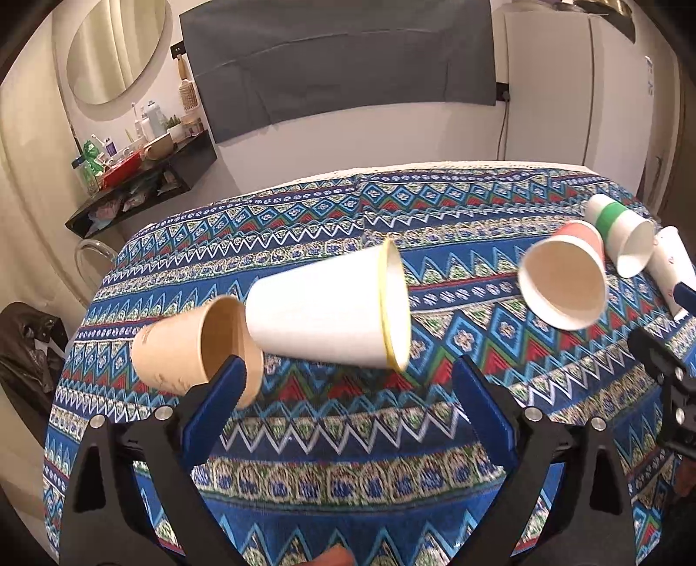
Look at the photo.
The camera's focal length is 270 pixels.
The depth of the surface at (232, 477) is thirteen centimetres.
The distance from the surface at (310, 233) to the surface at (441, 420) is twenty-three centimetres.
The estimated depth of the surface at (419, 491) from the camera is eleven centimetres.
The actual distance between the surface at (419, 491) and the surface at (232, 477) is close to eleven centimetres.
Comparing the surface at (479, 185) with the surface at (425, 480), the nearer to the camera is the surface at (425, 480).
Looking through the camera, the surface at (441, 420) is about fourteen centimetres away.
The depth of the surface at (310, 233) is twenty-nine centimetres.
